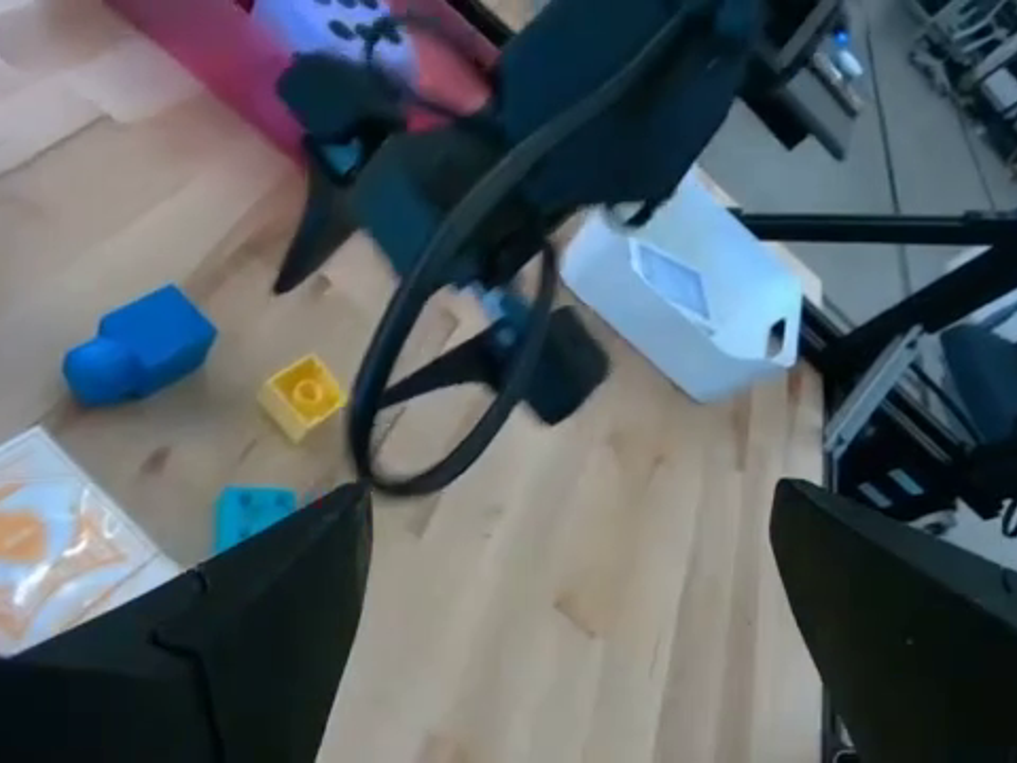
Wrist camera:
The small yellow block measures 1.4 inches across.
